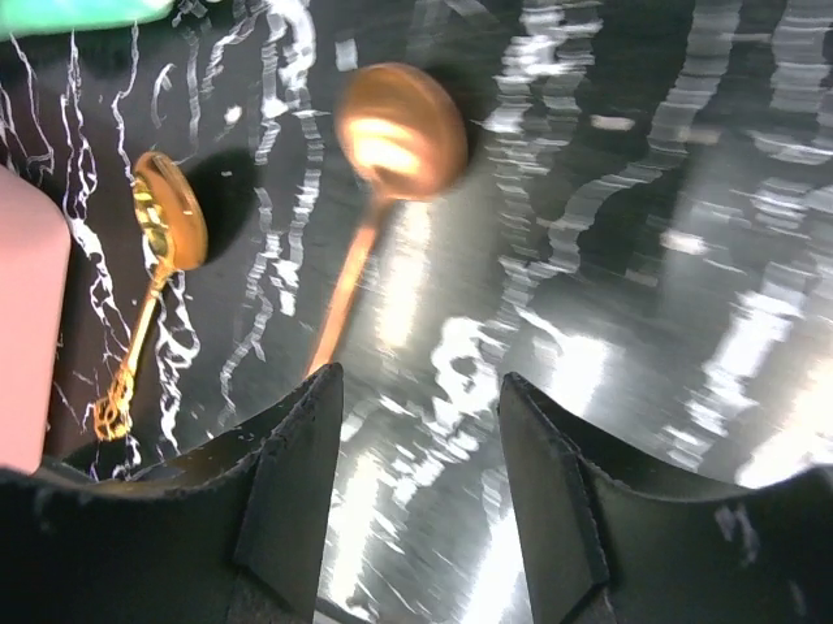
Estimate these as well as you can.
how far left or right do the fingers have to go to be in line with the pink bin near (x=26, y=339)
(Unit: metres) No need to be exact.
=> 0.21 to the left
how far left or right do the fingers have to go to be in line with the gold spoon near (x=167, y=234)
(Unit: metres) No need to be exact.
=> 0.11 to the left
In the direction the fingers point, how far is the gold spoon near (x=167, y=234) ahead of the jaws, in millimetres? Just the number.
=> 90
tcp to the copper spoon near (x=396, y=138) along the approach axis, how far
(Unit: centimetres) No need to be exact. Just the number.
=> 8
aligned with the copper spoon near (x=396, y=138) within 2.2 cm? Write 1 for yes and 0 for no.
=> 0
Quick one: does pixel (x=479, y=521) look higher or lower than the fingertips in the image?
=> lower
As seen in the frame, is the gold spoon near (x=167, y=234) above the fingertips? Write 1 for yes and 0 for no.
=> 1
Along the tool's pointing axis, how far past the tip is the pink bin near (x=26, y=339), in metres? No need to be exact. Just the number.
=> 0.09
